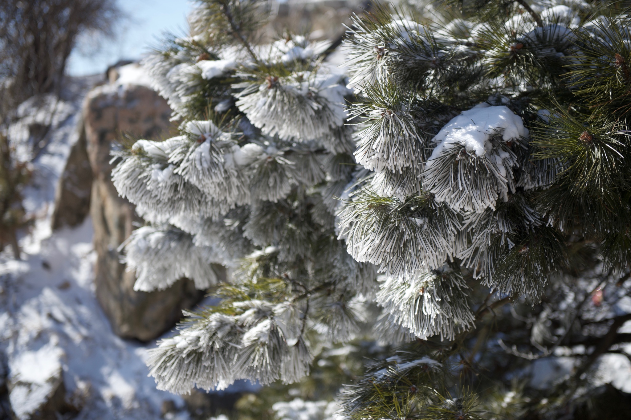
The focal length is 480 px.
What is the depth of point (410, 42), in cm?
131.1
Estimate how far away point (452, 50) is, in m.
1.339
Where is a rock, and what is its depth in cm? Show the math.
Pixel: (121, 214)
Edges: (113, 85), (138, 339)
Span in pixels = sqrt((138 - 113)**2 + (339 - 85)**2) = 255 px
Physical span ~ 170.0 cm
Distance = focal length * physical span / span in pixels = 480 * 170.0 / 255 = 320.0 cm
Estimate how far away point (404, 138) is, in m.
1.115
